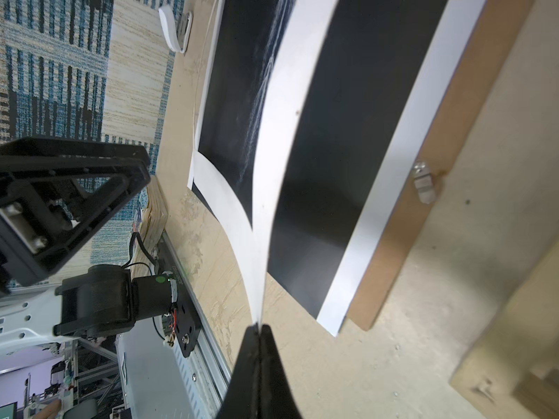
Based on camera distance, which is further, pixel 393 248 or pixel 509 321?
pixel 393 248

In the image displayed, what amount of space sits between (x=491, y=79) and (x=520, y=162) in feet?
0.13

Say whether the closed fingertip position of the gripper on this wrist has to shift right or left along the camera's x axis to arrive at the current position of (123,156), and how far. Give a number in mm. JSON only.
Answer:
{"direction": "left", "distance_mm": 107}

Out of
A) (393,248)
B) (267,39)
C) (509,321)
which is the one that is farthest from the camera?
(267,39)

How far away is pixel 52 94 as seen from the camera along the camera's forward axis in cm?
41.1

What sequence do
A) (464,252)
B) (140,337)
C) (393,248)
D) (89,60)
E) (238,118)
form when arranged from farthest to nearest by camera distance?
(140,337), (89,60), (238,118), (393,248), (464,252)

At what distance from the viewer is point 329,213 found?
6.97 inches

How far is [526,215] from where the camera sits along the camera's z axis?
0.366 feet

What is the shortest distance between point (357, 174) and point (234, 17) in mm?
248

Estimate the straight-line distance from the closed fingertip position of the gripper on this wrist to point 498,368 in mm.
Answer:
96

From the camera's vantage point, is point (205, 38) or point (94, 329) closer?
point (94, 329)

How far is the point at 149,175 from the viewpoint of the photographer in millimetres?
149

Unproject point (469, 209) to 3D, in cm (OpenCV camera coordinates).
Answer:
(9.2, 0.0, 12.5)

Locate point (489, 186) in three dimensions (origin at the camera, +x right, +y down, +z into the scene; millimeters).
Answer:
(97, -10, 120)

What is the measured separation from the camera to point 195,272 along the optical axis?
1.133 ft

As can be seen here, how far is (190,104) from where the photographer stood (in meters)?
0.38

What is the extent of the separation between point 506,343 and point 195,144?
0.36 meters

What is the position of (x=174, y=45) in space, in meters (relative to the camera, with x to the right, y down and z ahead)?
(-0.177, -0.258, 0.379)

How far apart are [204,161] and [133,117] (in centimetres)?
32.3

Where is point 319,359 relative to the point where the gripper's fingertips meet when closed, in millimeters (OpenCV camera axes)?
(40, 58, 91)

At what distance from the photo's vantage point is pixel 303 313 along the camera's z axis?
0.636 feet

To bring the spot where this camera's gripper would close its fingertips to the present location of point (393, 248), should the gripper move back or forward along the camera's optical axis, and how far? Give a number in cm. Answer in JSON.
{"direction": "forward", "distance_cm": 5.3}

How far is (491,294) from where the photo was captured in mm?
119

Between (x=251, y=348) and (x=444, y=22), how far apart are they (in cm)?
17.3

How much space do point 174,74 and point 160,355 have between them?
514 millimetres

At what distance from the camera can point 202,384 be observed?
0.32 meters

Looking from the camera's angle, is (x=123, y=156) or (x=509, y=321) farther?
(x=123, y=156)
